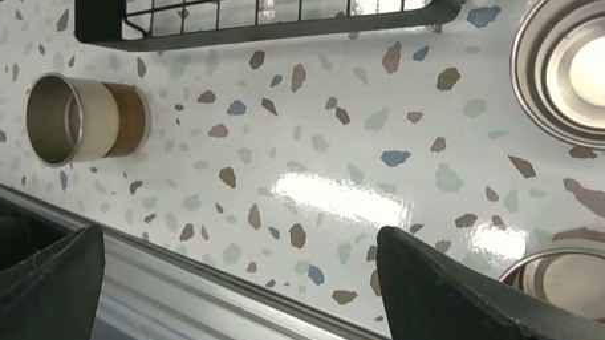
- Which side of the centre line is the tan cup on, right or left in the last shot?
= left
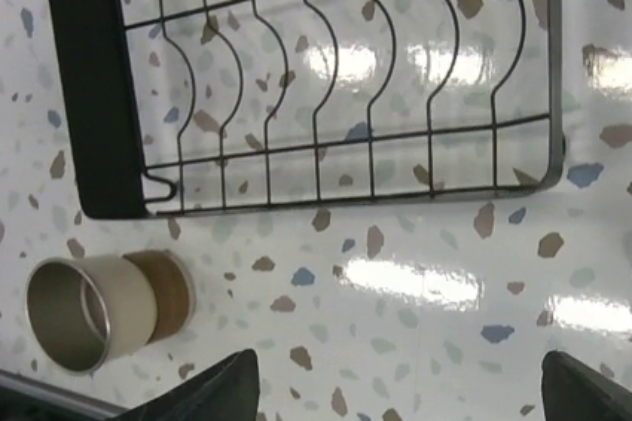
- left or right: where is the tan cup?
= left
